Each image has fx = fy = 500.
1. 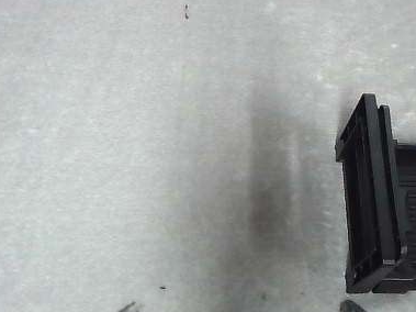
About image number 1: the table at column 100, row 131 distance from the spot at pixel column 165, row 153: 6cm
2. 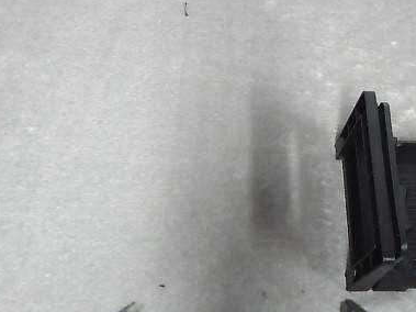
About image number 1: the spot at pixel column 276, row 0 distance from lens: 48cm
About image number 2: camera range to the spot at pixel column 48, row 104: 43cm
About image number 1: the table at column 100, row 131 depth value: 42cm
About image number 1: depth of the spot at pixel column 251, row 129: 42cm
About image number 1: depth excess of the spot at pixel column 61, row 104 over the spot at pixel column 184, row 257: 6cm
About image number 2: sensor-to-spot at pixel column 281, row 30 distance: 46cm
